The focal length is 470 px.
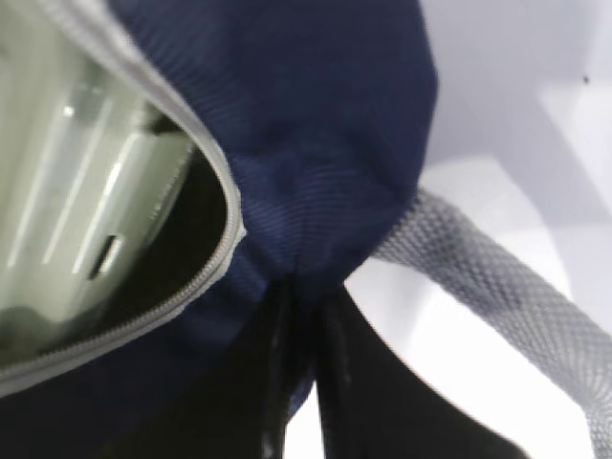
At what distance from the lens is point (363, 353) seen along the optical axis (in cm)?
8.3

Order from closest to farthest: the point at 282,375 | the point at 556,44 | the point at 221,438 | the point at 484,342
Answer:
the point at 221,438 → the point at 282,375 → the point at 556,44 → the point at 484,342

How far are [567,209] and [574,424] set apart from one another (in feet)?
0.223

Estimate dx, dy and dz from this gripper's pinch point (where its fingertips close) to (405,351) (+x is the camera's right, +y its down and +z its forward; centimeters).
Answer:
(3.5, 2.2, 4.0)

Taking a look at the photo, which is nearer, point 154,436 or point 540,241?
point 154,436

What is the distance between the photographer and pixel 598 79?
115 mm

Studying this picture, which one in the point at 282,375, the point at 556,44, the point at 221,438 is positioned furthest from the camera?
the point at 556,44

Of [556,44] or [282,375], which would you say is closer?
[282,375]

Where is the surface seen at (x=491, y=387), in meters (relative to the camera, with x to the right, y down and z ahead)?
(0.059, 0.056, 0.152)

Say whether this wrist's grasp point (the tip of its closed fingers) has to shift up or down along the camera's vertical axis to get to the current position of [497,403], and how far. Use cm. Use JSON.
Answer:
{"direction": "down", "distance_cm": 3.6}

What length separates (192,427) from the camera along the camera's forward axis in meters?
0.062

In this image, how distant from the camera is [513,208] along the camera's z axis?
5.19 inches

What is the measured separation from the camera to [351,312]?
9.8cm

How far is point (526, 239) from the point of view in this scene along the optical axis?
133 millimetres

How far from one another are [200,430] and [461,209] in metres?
0.101

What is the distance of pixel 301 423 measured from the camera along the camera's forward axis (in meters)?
0.194

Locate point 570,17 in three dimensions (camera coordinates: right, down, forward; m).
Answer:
(0.063, -0.047, 0.114)

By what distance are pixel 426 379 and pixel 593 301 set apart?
59 mm

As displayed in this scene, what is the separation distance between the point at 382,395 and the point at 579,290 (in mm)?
88

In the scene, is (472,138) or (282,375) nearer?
(282,375)

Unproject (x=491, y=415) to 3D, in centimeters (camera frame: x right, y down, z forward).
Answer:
(6.0, 6.7, 15.5)

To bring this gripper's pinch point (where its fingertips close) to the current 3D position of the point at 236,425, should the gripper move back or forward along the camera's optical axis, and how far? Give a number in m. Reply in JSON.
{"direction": "back", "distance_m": 0.059}

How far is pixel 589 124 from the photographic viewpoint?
118mm

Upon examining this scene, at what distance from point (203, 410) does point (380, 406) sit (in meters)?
0.025

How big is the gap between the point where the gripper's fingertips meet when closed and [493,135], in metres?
0.070

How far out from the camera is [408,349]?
16.1 cm
